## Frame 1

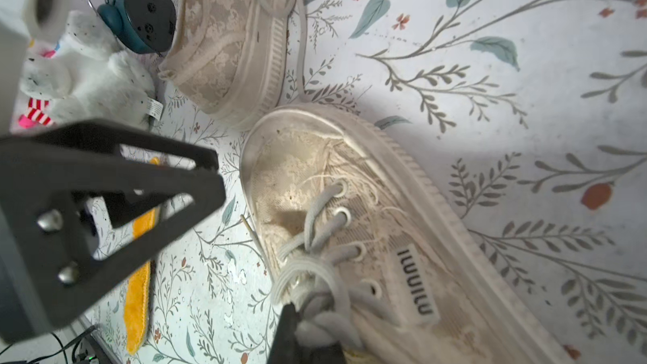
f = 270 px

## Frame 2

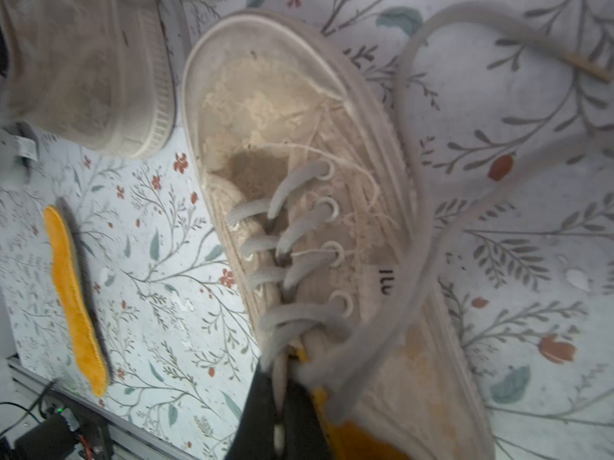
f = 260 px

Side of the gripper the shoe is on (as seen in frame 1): left
